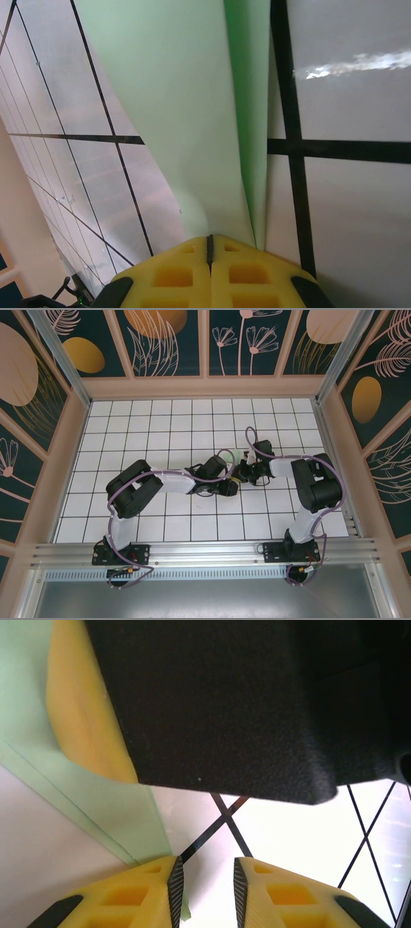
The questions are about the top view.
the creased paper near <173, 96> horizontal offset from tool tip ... 1.2 centimetres left
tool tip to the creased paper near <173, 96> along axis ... 1.3 centimetres
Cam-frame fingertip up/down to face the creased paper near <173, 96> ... Up
